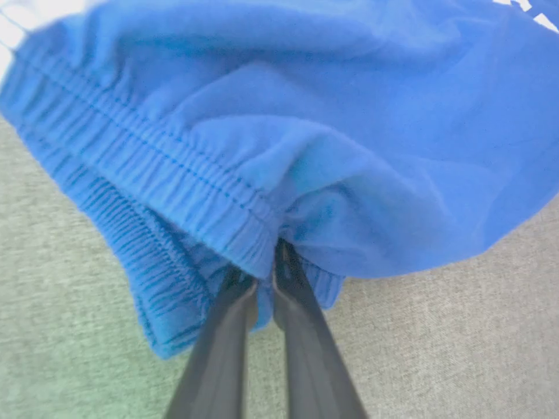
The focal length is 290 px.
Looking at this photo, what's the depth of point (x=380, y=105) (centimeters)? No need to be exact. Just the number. 13
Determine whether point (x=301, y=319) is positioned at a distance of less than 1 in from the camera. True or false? false
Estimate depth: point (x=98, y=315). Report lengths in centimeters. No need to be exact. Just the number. 9
